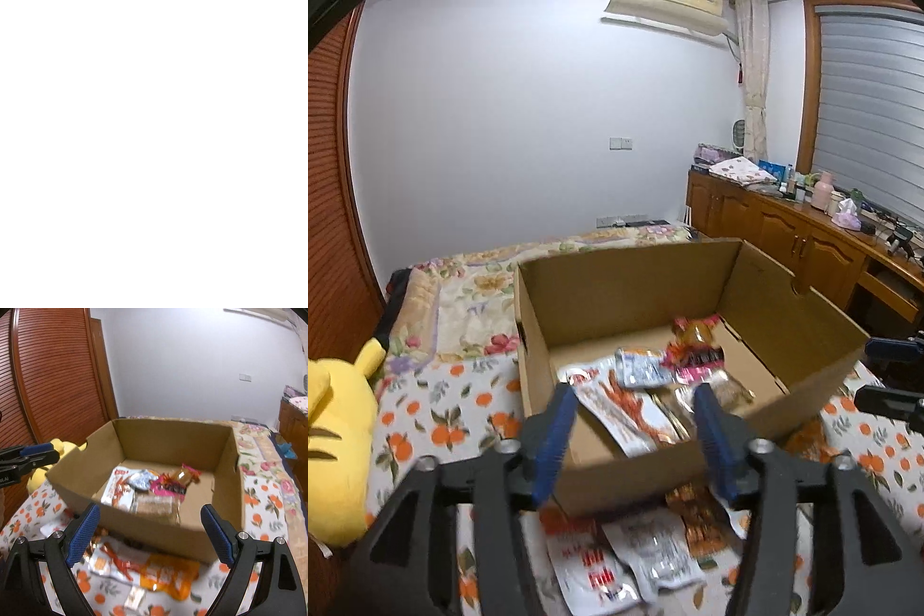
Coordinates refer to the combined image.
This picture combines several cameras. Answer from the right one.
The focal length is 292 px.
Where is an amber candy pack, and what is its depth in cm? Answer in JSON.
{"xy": [695, 332], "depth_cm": 35.9}
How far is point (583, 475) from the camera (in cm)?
13.2
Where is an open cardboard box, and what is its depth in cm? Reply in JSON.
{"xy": [623, 289], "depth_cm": 36.0}
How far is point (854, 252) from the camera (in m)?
1.05
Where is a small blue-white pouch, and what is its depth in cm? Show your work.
Location: (643, 367)
Endpoints: (615, 368), (671, 368)
Span in the image = 671 − 615 = 56 px
Physical span ≈ 6.3 cm
Depth = focal length × physical span / span in the image = 292 × 6.3 / 56 = 32.9 cm
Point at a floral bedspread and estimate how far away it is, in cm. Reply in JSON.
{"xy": [472, 294], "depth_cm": 93.8}
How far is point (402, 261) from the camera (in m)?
1.58
